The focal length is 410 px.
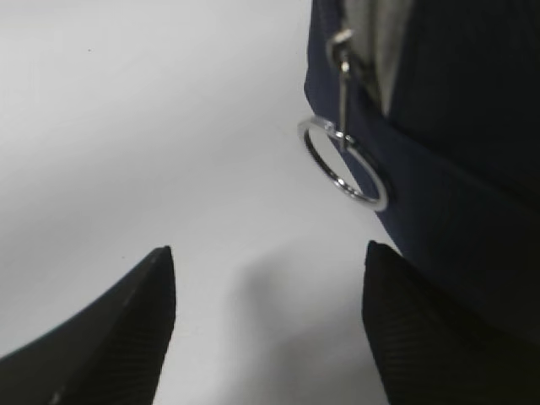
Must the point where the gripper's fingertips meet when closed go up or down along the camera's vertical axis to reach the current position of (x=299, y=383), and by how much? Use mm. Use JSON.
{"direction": "down", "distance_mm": 50}

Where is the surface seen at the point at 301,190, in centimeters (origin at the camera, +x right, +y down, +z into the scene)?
(1.4, 0.1, 19.1)

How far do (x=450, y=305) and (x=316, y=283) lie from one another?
0.092 meters

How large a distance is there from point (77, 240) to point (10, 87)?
11.4cm

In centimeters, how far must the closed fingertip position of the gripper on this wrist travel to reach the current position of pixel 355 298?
6.3

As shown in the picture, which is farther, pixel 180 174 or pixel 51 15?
pixel 51 15

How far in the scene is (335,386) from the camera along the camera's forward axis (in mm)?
158

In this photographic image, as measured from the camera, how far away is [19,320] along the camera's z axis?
0.185 metres

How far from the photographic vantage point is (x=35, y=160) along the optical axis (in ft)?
0.721

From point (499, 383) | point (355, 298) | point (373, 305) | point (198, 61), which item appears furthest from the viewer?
point (198, 61)

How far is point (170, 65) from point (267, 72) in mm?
57

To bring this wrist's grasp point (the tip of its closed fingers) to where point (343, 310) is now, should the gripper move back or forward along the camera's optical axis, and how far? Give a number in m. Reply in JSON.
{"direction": "forward", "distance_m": 0.047}

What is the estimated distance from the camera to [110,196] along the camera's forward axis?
0.204m

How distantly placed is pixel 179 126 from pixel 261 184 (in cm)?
5.7

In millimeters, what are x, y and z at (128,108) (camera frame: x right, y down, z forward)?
(-78, -43, 226)

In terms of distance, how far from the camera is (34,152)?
22.2 centimetres

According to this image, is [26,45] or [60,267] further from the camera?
[26,45]

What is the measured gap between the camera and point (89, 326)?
78mm

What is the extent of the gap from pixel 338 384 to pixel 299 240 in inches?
2.29

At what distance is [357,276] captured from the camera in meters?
0.172

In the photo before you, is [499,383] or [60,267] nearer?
[499,383]

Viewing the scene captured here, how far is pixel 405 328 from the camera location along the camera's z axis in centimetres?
9.0

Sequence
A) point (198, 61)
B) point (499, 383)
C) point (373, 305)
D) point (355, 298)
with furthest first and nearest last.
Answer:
point (198, 61), point (355, 298), point (373, 305), point (499, 383)

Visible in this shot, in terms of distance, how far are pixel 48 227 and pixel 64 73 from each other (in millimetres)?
96

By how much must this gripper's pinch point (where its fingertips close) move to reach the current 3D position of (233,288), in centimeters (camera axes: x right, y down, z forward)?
(-1.5, 1.8, 5.7)

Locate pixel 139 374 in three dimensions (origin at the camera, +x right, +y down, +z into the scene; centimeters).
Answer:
(-2.9, 4.1, 9.2)

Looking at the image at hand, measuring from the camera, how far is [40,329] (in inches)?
7.10
